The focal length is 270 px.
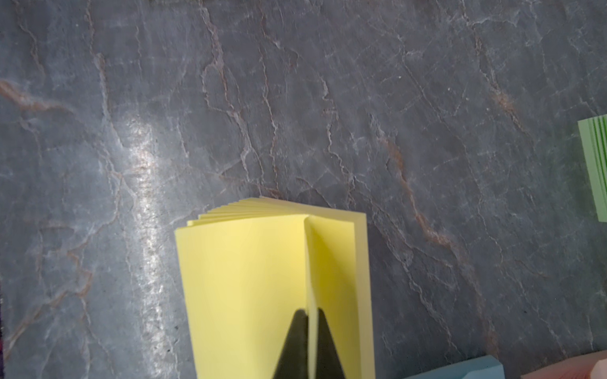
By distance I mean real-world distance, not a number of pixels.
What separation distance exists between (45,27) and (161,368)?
0.20 m

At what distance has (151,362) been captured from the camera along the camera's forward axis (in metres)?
0.16

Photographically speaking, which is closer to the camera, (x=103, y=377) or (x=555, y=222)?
(x=103, y=377)

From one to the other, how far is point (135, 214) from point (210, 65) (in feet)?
0.33

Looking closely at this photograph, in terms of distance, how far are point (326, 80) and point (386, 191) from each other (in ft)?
0.27

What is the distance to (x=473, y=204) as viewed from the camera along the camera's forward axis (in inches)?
7.66

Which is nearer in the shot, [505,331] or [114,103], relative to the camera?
[114,103]

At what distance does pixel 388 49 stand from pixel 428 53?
1.25 inches

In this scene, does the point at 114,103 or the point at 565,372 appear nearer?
the point at 114,103

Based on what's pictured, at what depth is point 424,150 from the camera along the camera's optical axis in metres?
0.19

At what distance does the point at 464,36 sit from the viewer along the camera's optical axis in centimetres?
19.9

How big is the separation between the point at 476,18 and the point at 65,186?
0.999 ft

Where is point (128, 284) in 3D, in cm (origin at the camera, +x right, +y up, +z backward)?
(-10.4, -5.2, -16.2)

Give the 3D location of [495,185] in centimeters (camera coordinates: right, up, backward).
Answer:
(14.3, 0.3, -19.8)

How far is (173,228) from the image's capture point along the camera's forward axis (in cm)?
16.6

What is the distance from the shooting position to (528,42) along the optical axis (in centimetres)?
20.7

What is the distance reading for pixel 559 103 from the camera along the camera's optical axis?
0.21 meters

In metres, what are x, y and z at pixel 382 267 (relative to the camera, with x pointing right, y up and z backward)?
(0.054, -0.049, -0.183)

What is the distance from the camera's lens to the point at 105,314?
0.16 metres

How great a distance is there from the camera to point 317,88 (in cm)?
18.2

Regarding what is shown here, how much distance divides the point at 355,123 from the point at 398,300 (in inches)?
4.57
